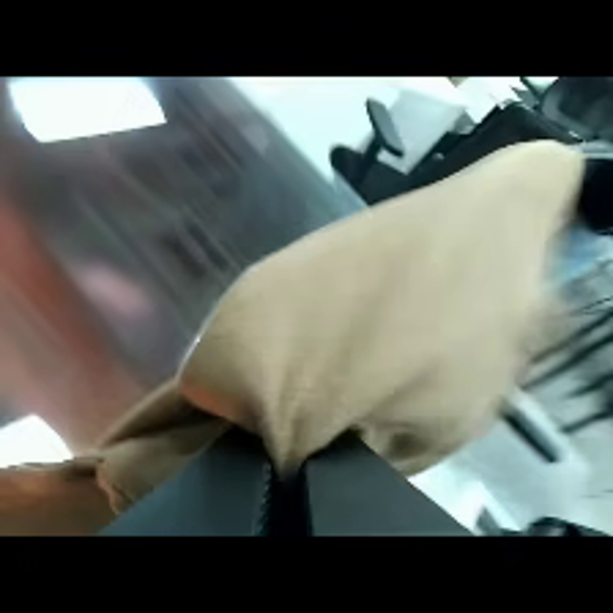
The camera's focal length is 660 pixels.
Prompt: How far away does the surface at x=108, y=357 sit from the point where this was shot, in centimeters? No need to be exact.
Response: around 70 centimeters

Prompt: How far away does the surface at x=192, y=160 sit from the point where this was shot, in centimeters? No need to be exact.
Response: around 101 centimeters

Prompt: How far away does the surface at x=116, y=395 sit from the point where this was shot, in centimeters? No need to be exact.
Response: around 68 centimeters

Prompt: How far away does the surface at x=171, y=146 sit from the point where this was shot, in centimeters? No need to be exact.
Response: around 100 centimeters

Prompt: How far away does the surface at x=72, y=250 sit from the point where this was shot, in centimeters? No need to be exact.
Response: around 76 centimeters

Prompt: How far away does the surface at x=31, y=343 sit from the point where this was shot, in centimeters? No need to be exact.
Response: around 66 centimeters

